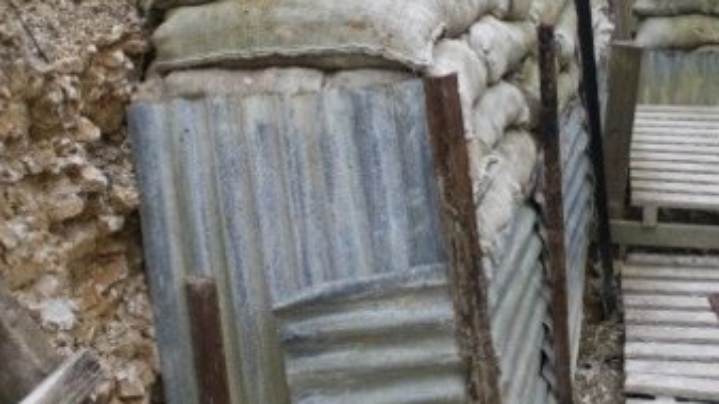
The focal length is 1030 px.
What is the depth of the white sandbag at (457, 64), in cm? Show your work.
Opposite edges: (437, 43), (484, 92)
Actual span: about 24.5 cm
Span in pixels = sqrt((484 - 437)^2 + (92 - 43)^2) = 68 px
Distance from the camera = focal length * actual span / span in pixels = 1030 * 24.5 / 68 = 371.1 cm
